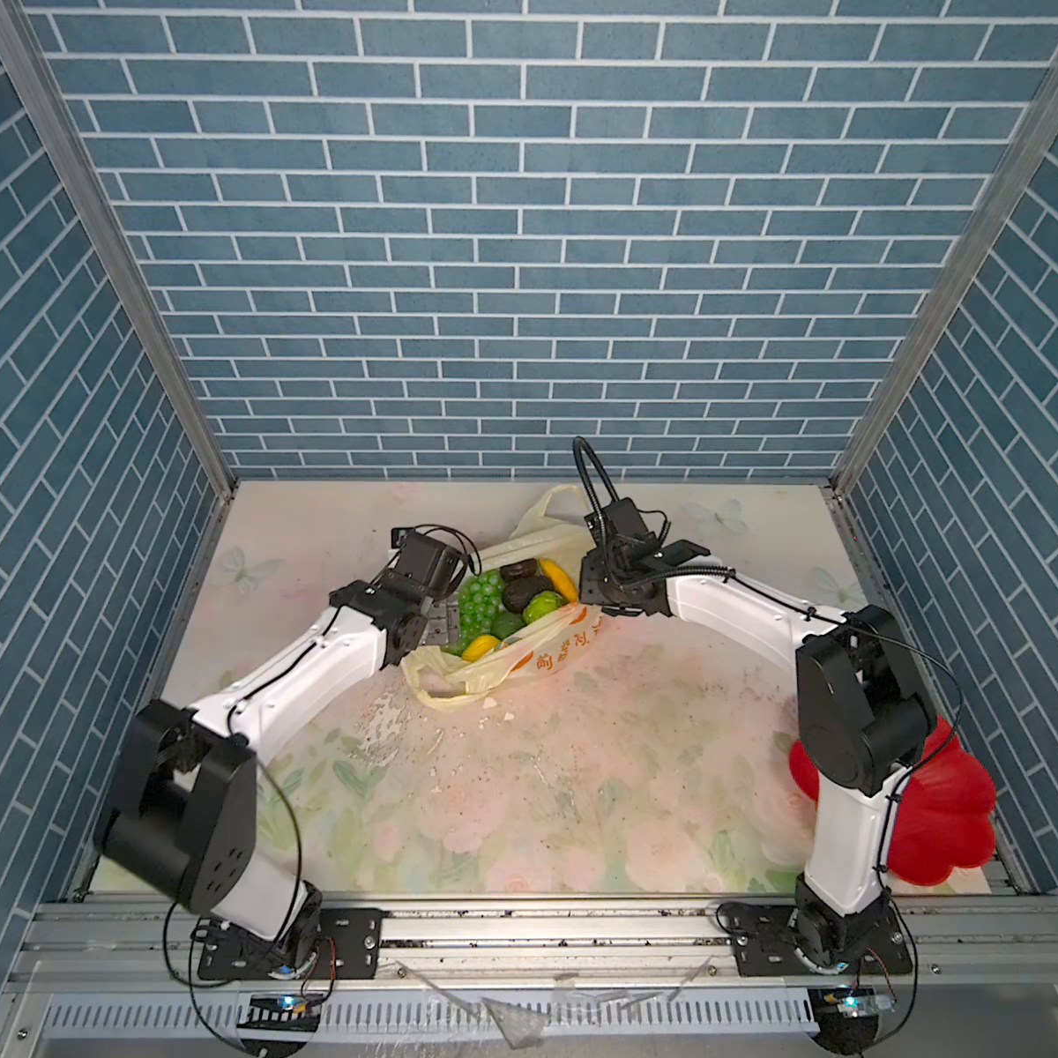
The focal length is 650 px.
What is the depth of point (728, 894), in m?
0.80
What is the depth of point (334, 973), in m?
0.73
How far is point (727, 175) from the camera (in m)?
0.85
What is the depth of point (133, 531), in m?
0.98
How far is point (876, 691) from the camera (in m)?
0.55
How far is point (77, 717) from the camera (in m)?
0.84
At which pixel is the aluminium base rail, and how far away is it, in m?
(494, 972), 0.745 m
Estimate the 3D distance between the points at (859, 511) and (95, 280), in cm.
132.6
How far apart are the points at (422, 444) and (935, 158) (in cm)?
85.9
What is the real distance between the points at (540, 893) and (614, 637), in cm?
38.1
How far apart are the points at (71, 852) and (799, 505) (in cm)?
126.8
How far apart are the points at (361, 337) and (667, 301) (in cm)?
48.0
